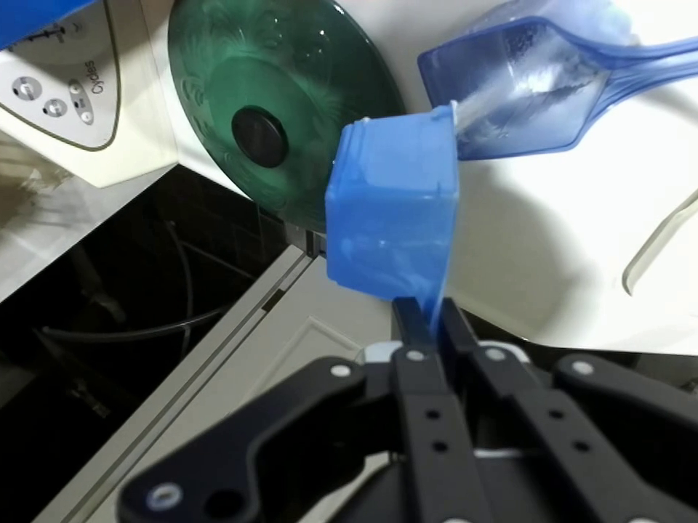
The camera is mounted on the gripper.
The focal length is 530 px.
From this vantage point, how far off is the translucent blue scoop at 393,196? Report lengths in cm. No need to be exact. 16 cm
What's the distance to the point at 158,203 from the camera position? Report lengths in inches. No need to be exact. 90 in
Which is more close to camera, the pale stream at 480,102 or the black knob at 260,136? the pale stream
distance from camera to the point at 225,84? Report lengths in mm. 426 mm
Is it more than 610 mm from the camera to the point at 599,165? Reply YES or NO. NO
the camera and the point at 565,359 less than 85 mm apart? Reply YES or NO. NO
